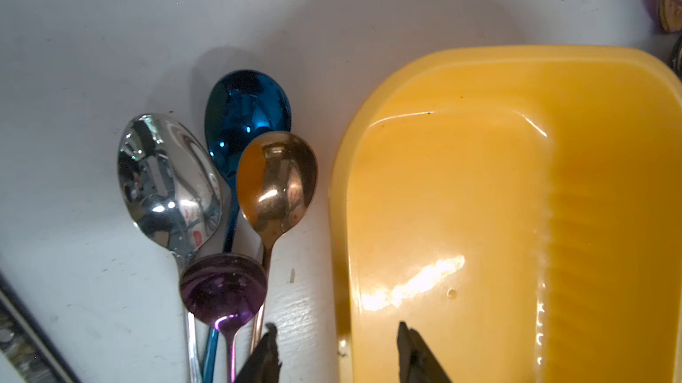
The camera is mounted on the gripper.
In the photo, the silver spoon located at (167, 173) is found to the left of the gripper.
The camera's distance to the silver spoon located at (167, 173) comes out to 12 centimetres.
Aligning the fingers with the silver spoon located at (167, 173), as seen in the wrist camera, takes a vertical move of 3 centimetres up.
